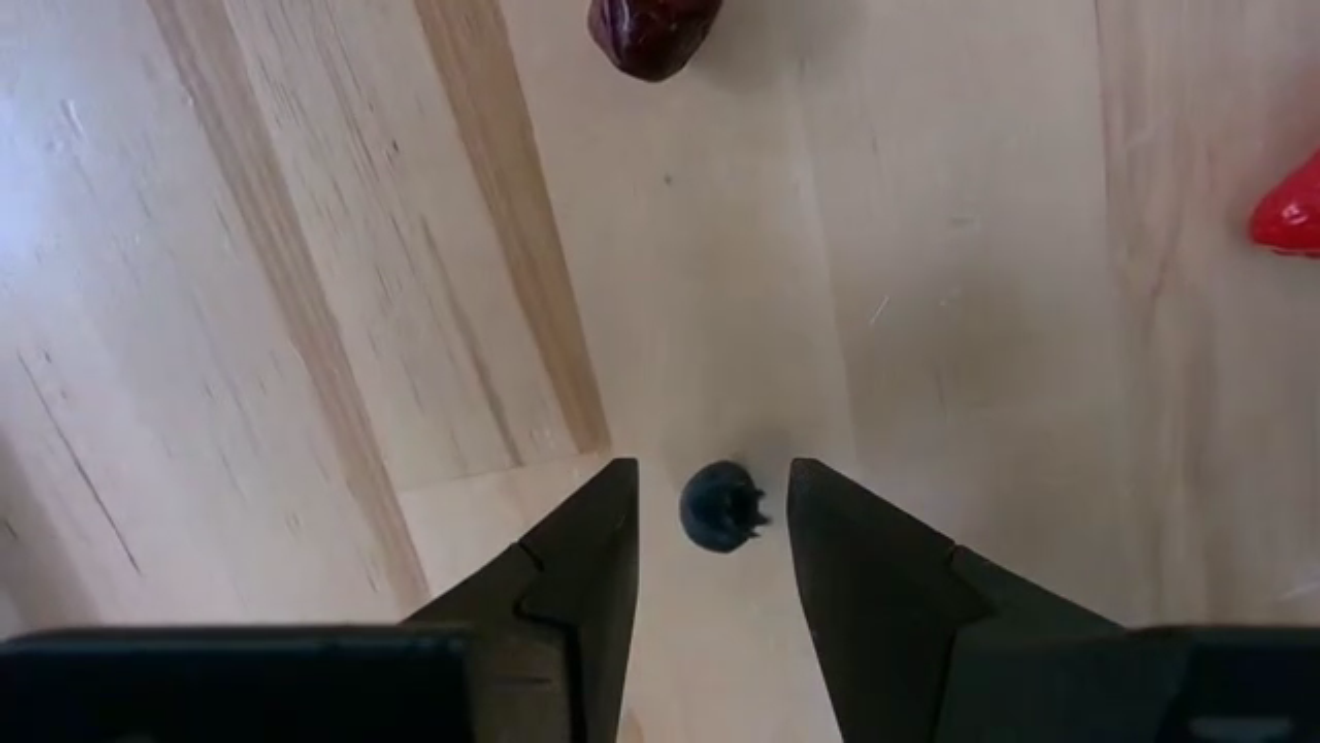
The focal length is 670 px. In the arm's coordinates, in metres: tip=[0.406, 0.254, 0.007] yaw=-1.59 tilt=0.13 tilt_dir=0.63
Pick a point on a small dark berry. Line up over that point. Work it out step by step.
Small dark berry: pixel (720, 506)
Spot straight below the gripper: (725, 474)
Gap right in the image: about -0.001 m
Gap up in the image: about -0.006 m
Image right, in the arm's axes = (cos(yaw), sin(yaw)) = (cos(-1.59), sin(-1.59)) = (-0.019, -1.000)
Image up, in the arm's axes = (-sin(yaw), cos(yaw)) = (1.000, -0.019)
Move = gap right * image right + gap up * image up = -0.001 * (-0.019, -1.000) + (-0.006) * (1.000, -0.019) = (-0.006, 0.001) m
Goal = tip + move = (0.406, 0.254) + (-0.006, 0.001) = (0.400, 0.255) m
Distance to move = sqrt((-0.006)^2 + 0.001^2) = 0.006 m
Lined up before the move (within 0.02 m)? 0.006 < 0.02, so yes
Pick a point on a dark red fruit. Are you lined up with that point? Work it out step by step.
Dark red fruit: pixel (654, 31)
Spot straight below the gripper: (725, 474)
Gap right in the image: about -0.011 m
Gap up in the image: about 0.069 m
Image right, in the arm's axes = (cos(yaw), sin(yaw)) = (cos(-1.59), sin(-1.59)) = (-0.019, -1.000)
Image up, in the arm's axes = (-sin(yaw), cos(yaw)) = (1.000, -0.019)
Move = gap right * image right + gap up * image up = -0.011 * (-0.019, -1.000) + 0.069 * (1.000, -0.019) = (0.069, 0.010) m
Goal = tip + move = (0.406, 0.254) + (0.069, 0.010) = (0.475, 0.264) m
Distance to move = sqrt(0.069^2 + 0.010^2) = 0.070 m
Lined up (within 0.02 m)? 0.070 >= 0.02, so no
